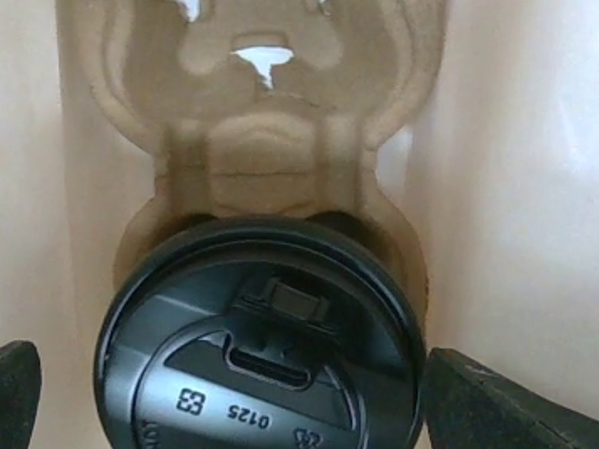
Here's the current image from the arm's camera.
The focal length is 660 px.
### Compute the depth of pixel (173, 429) in camera coordinates. [inches] Round it.
5 in

### depth from camera for the coffee seen at (260, 397)
[inches] Round it.
5 in

### What's the camera's distance to pixel (317, 247) (inches)? Round it.
5 in

### I want to know how far pixel (264, 345) is from the camera. [inches] Round it.
5 in

### Say the depth of pixel (125, 407). [inches] Round it.
5 in

